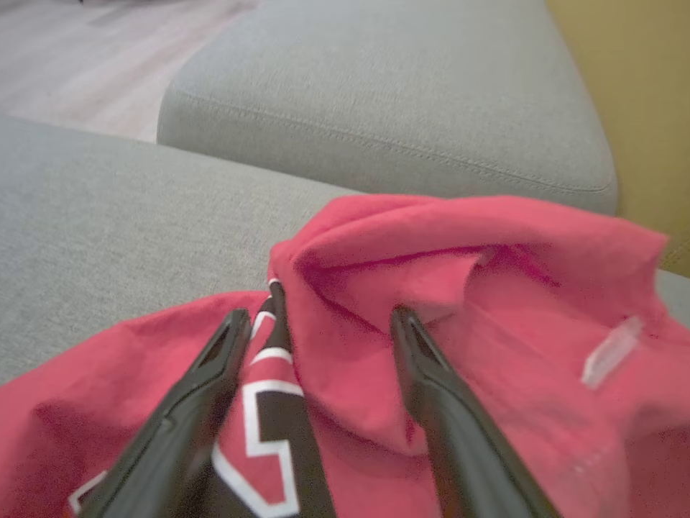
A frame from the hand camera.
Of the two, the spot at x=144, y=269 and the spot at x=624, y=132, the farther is the spot at x=624, y=132.
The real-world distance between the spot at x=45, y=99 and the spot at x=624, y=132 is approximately 128.8 centimeters.
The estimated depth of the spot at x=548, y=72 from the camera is 52.7 centimeters.
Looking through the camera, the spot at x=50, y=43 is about 110.8 centimeters away.
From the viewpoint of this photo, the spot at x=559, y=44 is 64.2 centimeters away.
